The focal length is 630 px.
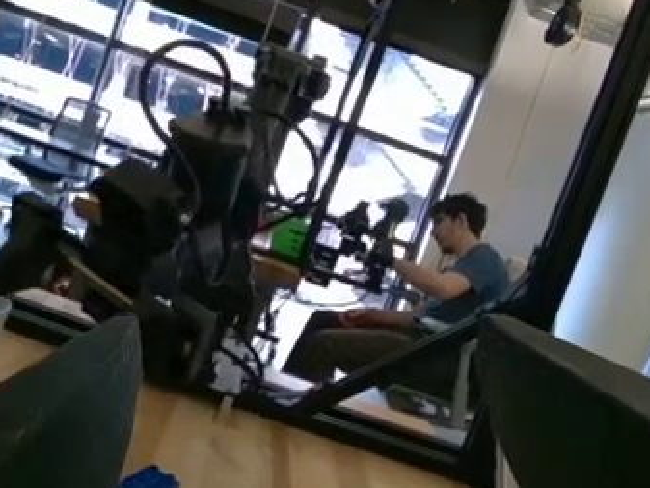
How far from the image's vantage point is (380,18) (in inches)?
175.16

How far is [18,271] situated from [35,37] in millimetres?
4407

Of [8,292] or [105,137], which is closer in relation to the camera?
[8,292]

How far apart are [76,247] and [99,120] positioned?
4.13 meters

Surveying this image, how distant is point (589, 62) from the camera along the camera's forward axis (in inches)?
176.44

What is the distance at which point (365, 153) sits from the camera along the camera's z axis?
4.58 metres

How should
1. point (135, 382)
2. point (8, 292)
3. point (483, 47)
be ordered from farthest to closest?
1. point (483, 47)
2. point (8, 292)
3. point (135, 382)

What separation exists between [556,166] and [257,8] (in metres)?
2.38

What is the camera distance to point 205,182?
454 millimetres

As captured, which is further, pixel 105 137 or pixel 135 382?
pixel 105 137

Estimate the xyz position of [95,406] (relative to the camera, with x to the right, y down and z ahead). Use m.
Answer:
(-0.031, 0.022, 0.081)

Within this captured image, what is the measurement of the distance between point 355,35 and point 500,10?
1.06 metres

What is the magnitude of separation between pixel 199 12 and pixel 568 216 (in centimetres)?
414.4

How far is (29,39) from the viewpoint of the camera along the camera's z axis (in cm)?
415.1

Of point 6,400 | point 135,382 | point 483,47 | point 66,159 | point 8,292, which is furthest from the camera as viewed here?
point 483,47

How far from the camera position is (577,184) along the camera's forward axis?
0.74 meters

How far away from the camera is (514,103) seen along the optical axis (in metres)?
4.47

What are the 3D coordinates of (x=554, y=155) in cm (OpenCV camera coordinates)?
(157.4, -61.6, 448.0)

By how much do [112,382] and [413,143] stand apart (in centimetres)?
463.2

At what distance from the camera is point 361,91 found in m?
4.43

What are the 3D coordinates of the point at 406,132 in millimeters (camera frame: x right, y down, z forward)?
(576, -813, 4603)

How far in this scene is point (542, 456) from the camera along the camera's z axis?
92mm
